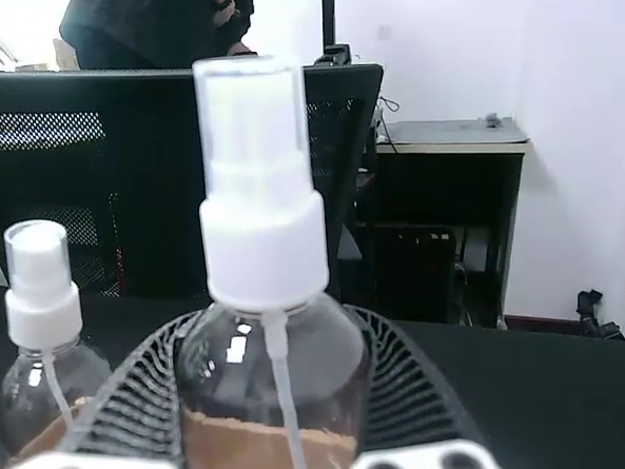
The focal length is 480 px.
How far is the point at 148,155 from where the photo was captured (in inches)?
18.35

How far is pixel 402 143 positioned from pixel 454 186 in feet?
0.925

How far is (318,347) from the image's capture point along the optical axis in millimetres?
103

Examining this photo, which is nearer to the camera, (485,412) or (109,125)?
(485,412)

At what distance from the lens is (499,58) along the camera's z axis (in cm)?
166.1

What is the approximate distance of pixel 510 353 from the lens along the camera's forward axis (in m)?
0.306

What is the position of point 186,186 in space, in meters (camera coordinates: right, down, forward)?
(-0.127, -0.049, 0.478)

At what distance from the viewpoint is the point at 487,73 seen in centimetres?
169.0

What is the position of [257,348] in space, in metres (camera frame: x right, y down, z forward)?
(-0.011, 0.024, 0.100)

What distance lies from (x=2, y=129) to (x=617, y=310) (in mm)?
1652

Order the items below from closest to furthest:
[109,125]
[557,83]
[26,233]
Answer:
1. [26,233]
2. [109,125]
3. [557,83]

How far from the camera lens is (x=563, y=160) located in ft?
5.135

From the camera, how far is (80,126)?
0.453m

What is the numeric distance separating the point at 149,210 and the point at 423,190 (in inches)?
54.15

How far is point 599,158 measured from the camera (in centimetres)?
144.1

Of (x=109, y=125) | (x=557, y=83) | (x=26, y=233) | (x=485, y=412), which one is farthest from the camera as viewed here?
(x=557, y=83)

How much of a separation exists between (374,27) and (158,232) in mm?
1483

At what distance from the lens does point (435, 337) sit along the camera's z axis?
32.5 centimetres

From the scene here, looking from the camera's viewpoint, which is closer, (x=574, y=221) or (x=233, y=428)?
(x=233, y=428)

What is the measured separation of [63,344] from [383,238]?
156.3 centimetres

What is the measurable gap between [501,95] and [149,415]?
1838 millimetres

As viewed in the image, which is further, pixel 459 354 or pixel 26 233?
pixel 459 354

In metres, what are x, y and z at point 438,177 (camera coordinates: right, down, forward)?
(0.448, -0.202, 1.712)
